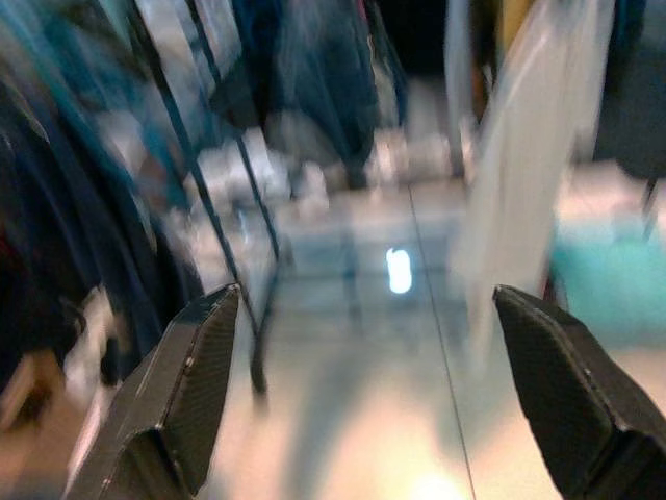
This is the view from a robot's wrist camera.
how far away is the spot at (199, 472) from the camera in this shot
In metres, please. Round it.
0.08
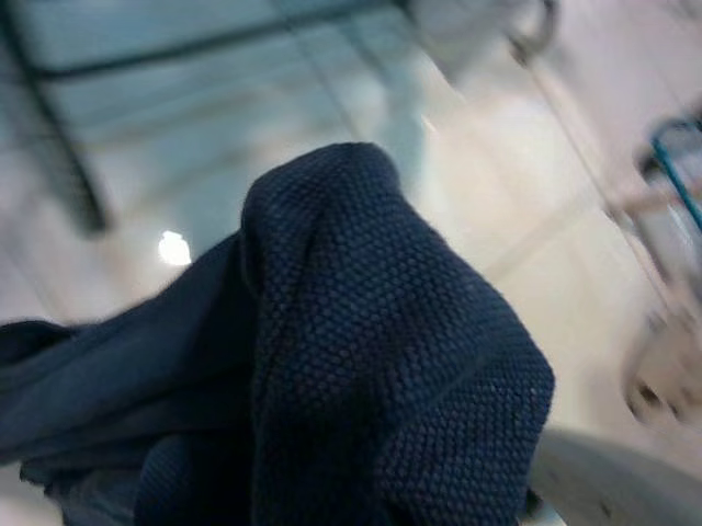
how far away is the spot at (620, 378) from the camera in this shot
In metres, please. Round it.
1.04
